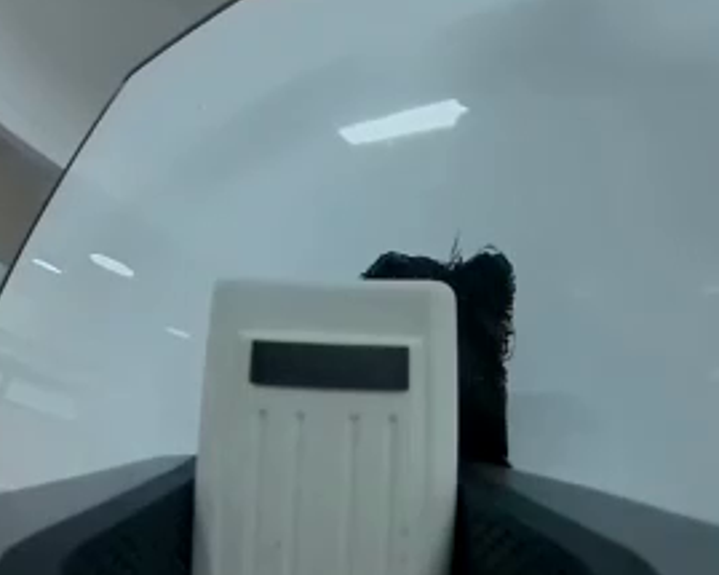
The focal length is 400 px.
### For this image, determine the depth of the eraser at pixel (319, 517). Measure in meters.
It's roughly 0.071 meters from the lens.

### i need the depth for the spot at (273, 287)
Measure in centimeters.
Maybe 8.3 centimeters.

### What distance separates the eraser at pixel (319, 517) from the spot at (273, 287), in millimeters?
I'd say 46 millimeters.

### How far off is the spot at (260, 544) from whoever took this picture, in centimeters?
It's about 6.9 centimeters away.

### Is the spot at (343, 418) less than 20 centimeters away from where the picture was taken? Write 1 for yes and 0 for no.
1

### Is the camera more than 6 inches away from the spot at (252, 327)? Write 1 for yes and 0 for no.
0

